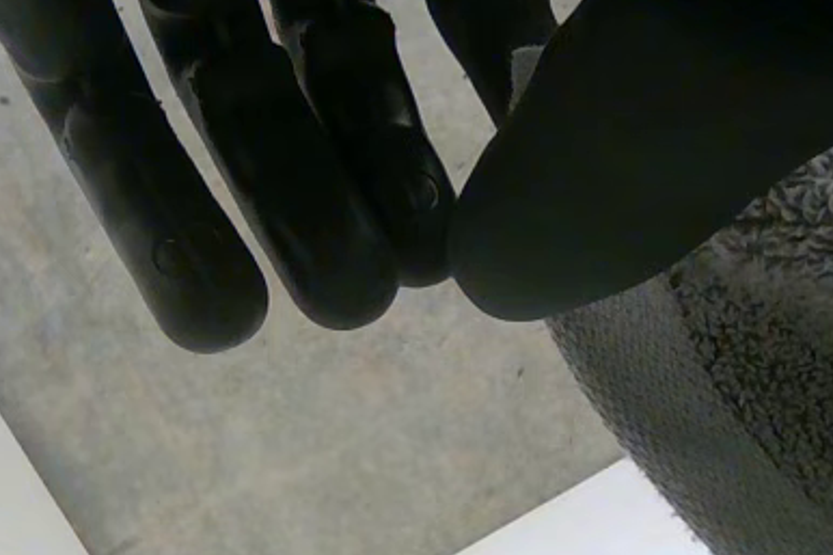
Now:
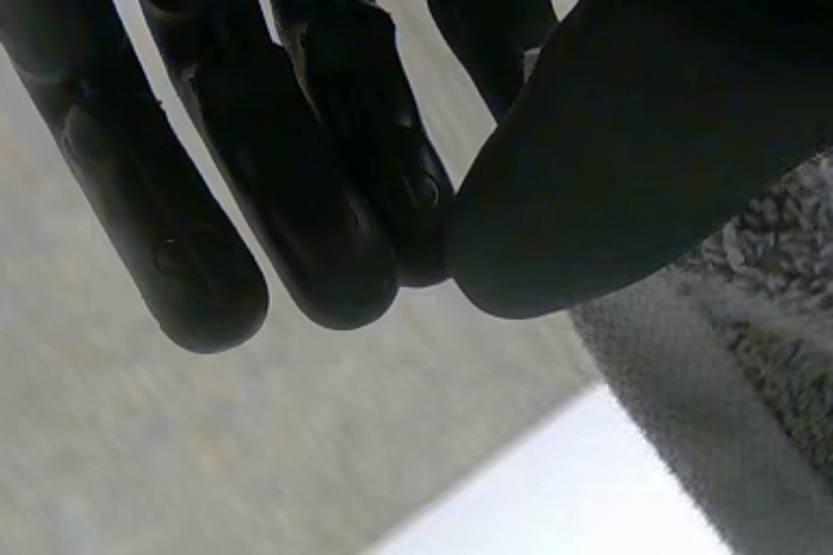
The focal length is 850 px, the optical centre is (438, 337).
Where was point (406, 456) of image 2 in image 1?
[580, 412]
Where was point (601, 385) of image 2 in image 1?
hidden
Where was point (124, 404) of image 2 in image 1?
[294, 327]
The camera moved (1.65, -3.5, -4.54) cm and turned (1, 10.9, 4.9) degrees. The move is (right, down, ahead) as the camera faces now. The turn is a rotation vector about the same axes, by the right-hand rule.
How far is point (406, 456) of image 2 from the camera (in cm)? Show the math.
Match in image 1: (580, 412)
Lens distortion: small
Without the rotation = (580, 412) rotated by (-1, -10.9, -4.9) degrees = (424, 420)
Shift in y = 420 - 456 = -36 px
Pixels from centre = 420 - 337 = 83 px
Depth = (focal length · move down - pixels from centre · move ahead) / shift = (850 · (-3.5) - 83 · (-4.54)) / (-36) = (-2975 - (-376.82)) / (-36) = -2598.18 / (-36) = 72.2 cm
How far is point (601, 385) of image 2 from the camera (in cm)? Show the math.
Match in image 1: hidden, so can't triangulate
Estimated depth ≈ 75.7 cm
